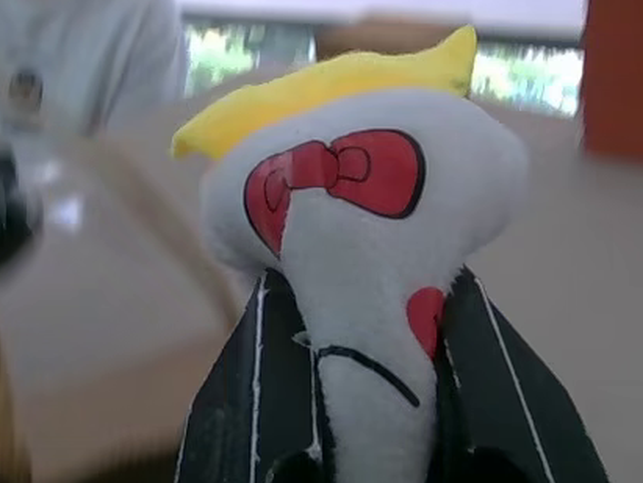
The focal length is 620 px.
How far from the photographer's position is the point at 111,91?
2.805ft

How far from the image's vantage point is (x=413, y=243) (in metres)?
0.071

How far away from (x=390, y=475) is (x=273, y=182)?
1.43 inches

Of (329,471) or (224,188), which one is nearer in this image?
(329,471)

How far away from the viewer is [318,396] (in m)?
0.062

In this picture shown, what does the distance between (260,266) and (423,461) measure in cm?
3.1

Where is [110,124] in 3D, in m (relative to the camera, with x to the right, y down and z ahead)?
(-0.255, -0.142, 0.726)

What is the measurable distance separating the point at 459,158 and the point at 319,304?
0.080 feet

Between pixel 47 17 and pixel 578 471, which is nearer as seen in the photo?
pixel 578 471

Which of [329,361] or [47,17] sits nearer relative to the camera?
[329,361]

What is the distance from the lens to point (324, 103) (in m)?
0.092

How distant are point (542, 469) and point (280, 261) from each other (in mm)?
35

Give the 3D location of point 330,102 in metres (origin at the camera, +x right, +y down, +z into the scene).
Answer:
(0.001, -0.021, 0.091)

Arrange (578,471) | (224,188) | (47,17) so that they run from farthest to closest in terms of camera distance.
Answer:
(47,17) > (224,188) > (578,471)

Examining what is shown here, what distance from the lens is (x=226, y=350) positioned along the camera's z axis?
0.067 meters

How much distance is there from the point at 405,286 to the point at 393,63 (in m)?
0.064

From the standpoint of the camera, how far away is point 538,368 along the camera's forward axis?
6.6cm

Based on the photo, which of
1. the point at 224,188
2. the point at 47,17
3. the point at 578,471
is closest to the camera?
the point at 578,471

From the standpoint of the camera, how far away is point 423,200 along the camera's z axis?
72mm

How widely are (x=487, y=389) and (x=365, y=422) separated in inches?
0.49

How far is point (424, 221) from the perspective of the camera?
2.84 inches

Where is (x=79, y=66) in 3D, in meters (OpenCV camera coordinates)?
(-0.338, -0.244, 0.829)

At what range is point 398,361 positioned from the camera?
64 mm
